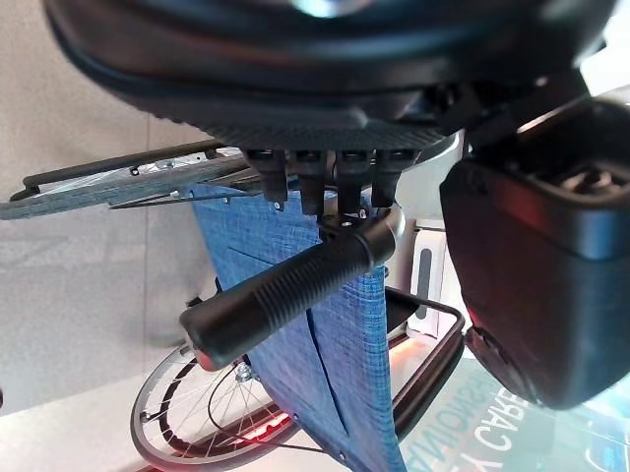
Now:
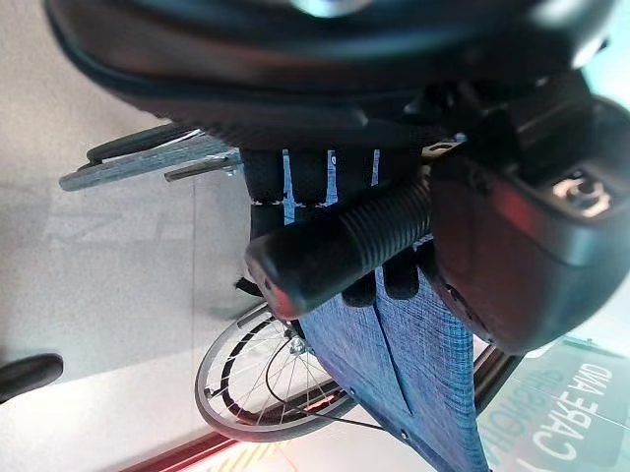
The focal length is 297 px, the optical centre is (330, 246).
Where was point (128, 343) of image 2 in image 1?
[74, 371]
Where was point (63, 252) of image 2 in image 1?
[3, 278]
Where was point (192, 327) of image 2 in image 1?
[144, 350]
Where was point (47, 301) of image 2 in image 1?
out of view
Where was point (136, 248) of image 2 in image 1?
[83, 271]
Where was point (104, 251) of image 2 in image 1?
[48, 275]
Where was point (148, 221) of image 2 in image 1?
[96, 243]
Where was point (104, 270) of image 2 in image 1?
[48, 296]
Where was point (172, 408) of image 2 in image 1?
[123, 435]
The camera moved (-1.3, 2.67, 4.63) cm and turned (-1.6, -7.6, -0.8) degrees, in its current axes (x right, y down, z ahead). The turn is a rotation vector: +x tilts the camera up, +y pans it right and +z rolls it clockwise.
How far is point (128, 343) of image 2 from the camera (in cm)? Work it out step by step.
Match in image 1: (74, 371)
Lens distortion: small
Without the rotation = (74, 371) rotated by (1.6, 7.6, 0.8) degrees = (137, 347)
Disparity in x = 137 - 128 = 9 px, too small to triangulate
Depth ≈ 73.9 cm
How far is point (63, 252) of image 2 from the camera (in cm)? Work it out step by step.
Match in image 1: (3, 278)
Lens distortion: too large to triangulate
Depth ≈ 63.4 cm
